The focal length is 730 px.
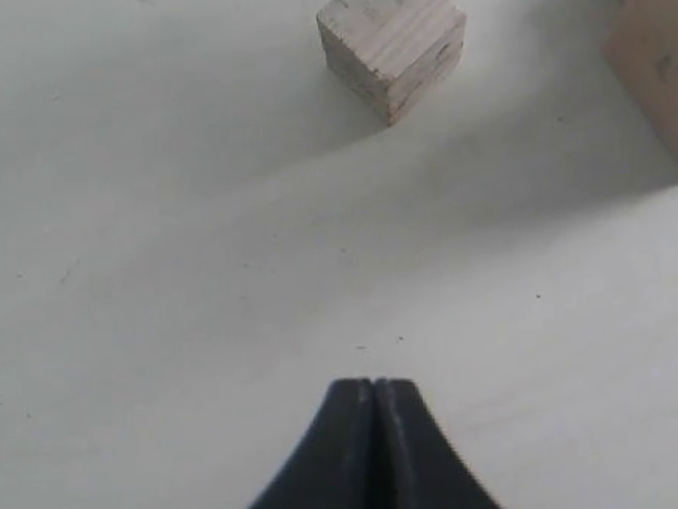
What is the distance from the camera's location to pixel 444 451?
9.3 cm

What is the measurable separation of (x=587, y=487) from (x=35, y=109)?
1.090 ft

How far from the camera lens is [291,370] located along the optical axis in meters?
0.354

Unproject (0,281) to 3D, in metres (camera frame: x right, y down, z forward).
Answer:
(-0.168, 0.013, 0.377)

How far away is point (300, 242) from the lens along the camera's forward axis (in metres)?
0.366

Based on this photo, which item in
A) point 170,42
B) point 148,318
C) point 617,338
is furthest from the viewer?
point 170,42

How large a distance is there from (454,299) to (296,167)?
0.104 metres

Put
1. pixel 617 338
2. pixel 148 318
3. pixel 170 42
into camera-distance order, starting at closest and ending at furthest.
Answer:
pixel 617 338 → pixel 148 318 → pixel 170 42

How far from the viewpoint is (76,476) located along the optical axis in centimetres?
35.4

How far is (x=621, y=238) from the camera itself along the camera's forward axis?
1.152ft

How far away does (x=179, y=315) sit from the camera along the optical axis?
365 mm

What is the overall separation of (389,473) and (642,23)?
0.296 meters

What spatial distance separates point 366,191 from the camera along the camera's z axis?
0.368 meters

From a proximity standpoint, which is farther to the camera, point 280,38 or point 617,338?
point 280,38

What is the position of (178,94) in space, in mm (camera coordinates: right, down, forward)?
(-84, -84, 389)

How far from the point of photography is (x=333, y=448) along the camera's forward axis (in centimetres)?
9.3

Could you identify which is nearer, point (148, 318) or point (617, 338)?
point (617, 338)

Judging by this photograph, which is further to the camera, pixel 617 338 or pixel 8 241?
pixel 8 241

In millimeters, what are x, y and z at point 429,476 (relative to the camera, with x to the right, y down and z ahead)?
(11, 26, 86)

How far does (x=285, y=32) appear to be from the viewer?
0.390 meters

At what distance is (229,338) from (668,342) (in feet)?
0.681

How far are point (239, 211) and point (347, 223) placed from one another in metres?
0.055

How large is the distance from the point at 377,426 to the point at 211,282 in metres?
0.276
